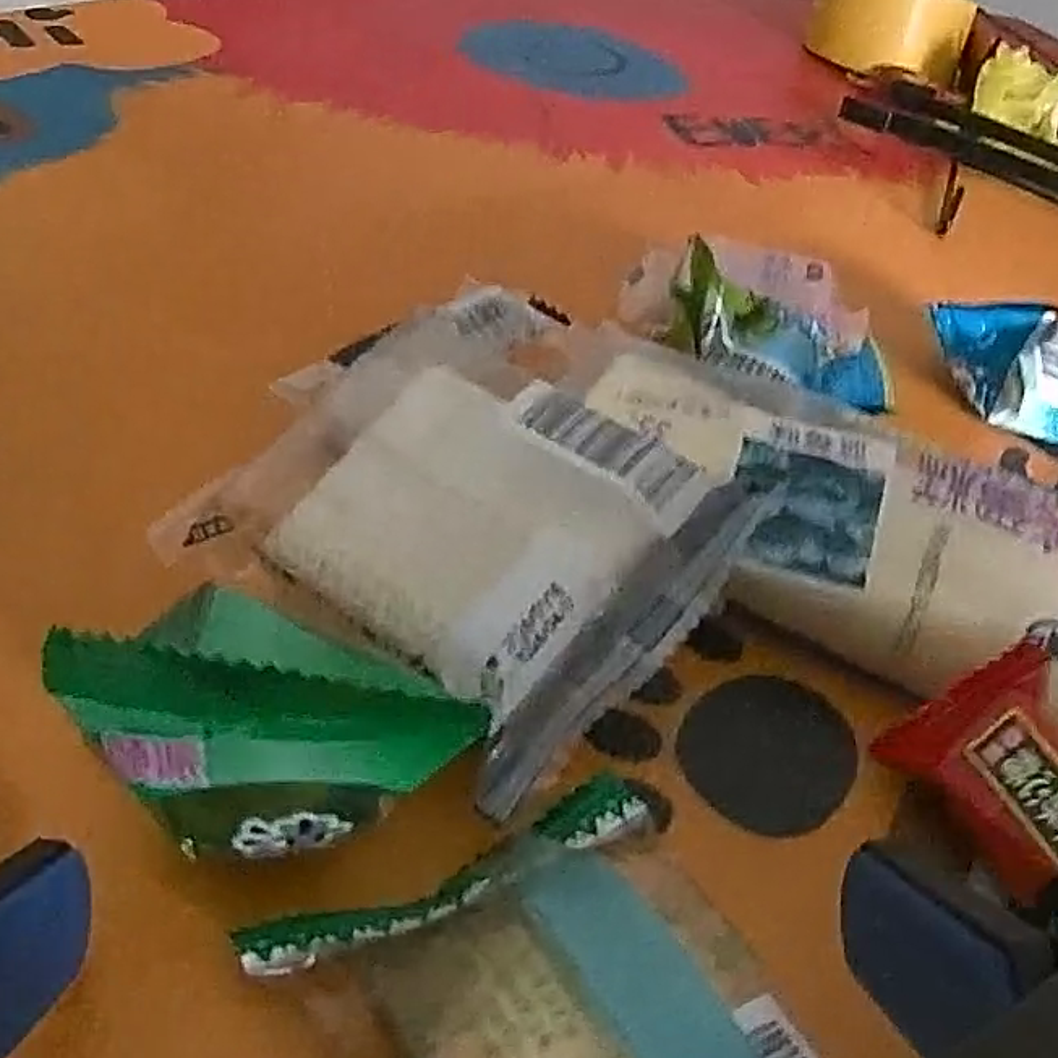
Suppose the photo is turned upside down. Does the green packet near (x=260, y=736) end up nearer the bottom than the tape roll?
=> No
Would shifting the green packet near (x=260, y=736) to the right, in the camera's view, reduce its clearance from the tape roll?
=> Yes
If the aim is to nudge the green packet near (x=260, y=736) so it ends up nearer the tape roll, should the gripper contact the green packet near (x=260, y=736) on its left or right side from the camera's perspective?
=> Left
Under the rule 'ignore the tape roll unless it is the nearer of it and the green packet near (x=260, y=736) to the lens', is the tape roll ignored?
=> Yes
